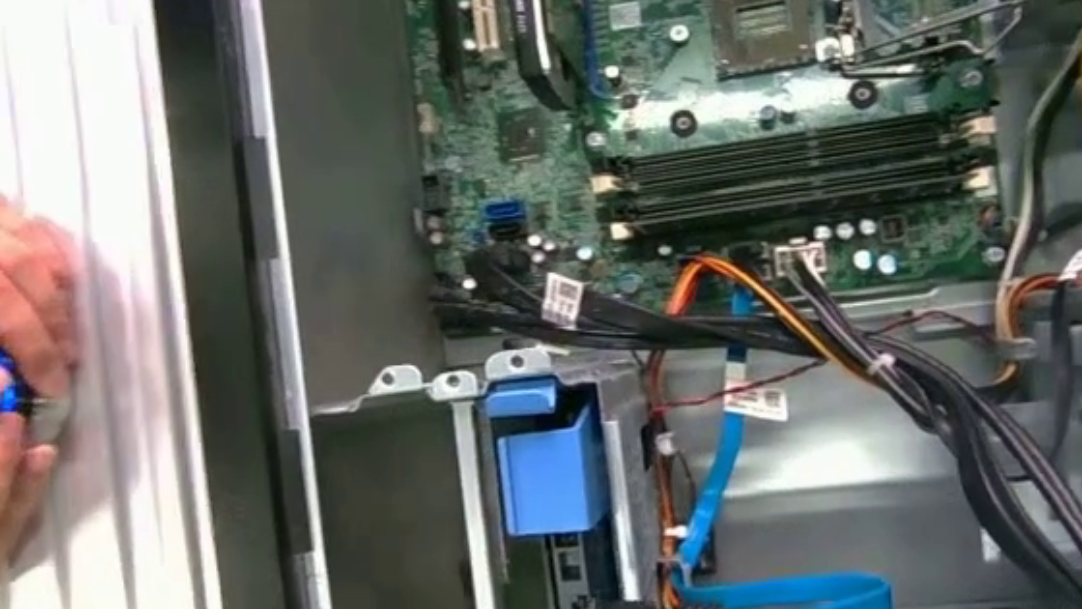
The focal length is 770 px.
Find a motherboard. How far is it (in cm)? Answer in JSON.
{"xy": [671, 64], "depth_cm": 33.4}
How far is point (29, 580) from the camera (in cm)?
41.5
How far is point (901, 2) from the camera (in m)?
0.316
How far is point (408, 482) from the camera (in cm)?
30.5
